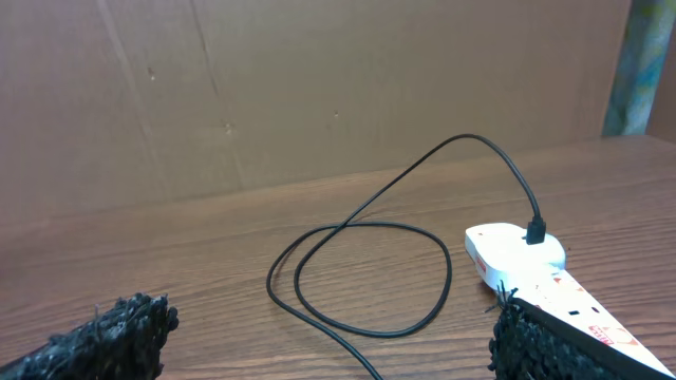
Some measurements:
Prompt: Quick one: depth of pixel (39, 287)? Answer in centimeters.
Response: 48 centimeters

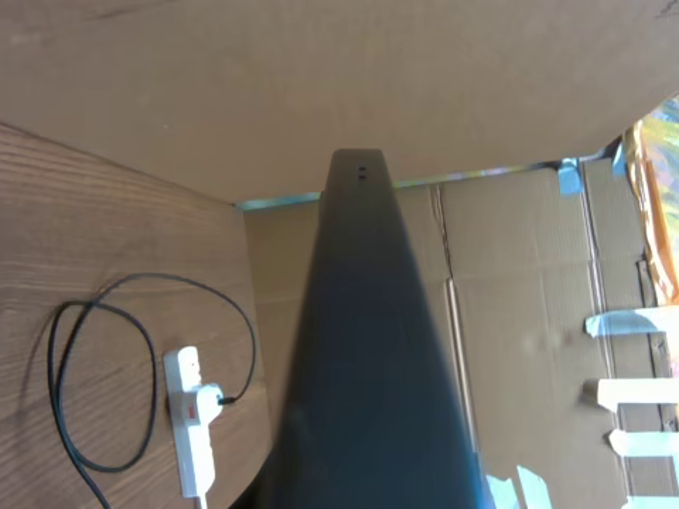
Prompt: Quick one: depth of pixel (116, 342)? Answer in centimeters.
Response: 56 centimeters

